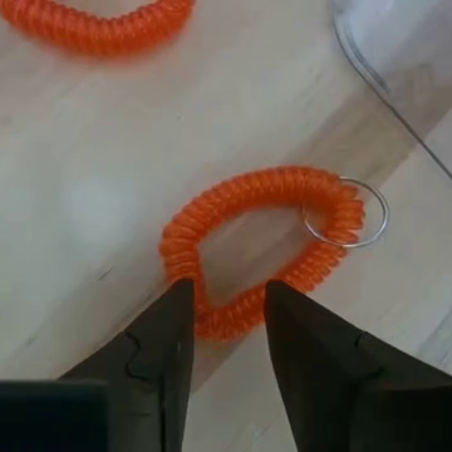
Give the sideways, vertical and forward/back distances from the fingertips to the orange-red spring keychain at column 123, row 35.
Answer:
left by 29 millimeters, up by 67 millimeters, forward by 22 millimeters
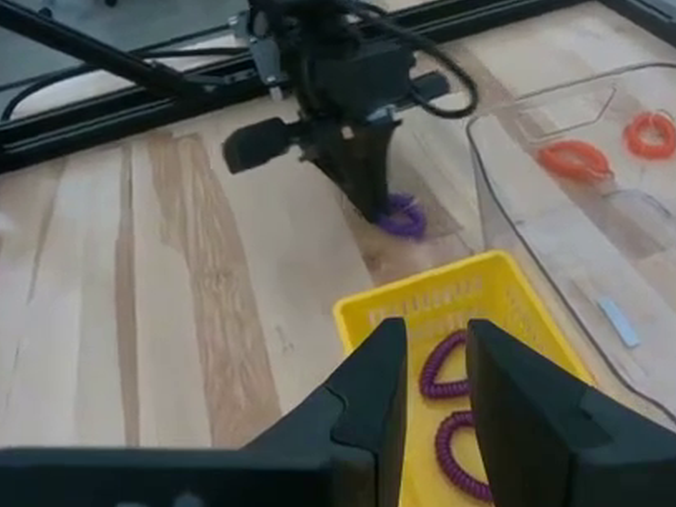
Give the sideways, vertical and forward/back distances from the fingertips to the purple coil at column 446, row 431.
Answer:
right by 24 millimeters, down by 152 millimeters, forward by 156 millimeters
